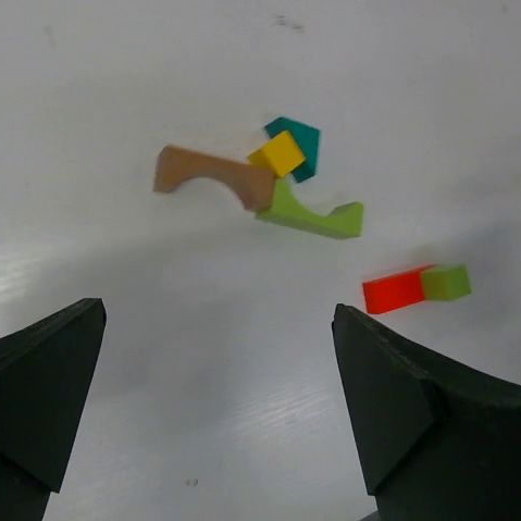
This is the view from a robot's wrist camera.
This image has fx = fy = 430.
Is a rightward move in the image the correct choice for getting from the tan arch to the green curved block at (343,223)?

yes

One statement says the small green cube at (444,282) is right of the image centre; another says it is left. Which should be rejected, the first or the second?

the second

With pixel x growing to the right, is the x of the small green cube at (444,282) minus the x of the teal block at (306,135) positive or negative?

positive

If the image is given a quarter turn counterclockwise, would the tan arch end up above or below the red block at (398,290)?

below

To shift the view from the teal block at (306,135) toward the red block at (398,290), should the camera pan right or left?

right

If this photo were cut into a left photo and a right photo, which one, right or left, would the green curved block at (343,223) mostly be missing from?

left

